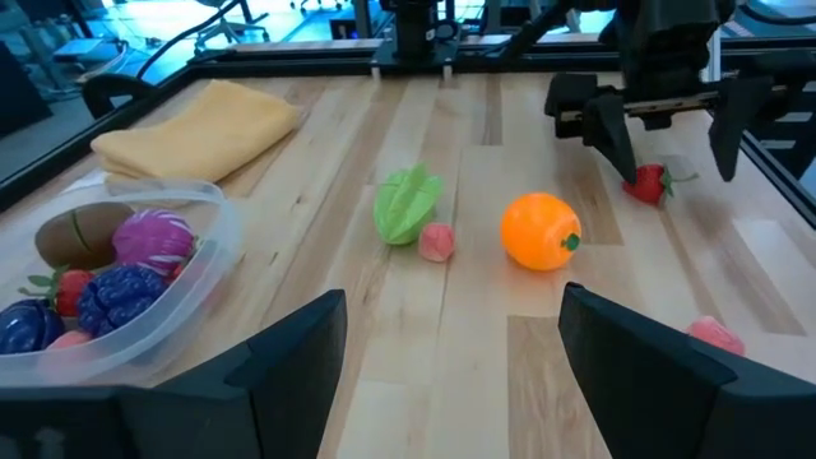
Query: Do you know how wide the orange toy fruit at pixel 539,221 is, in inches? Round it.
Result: ~2in.
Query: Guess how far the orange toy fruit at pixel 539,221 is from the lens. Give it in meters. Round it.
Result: ~0.28m.
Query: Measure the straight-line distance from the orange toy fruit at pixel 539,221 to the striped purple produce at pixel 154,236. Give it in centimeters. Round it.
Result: ~27cm.
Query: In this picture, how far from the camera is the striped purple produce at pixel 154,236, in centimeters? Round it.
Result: ~29cm.
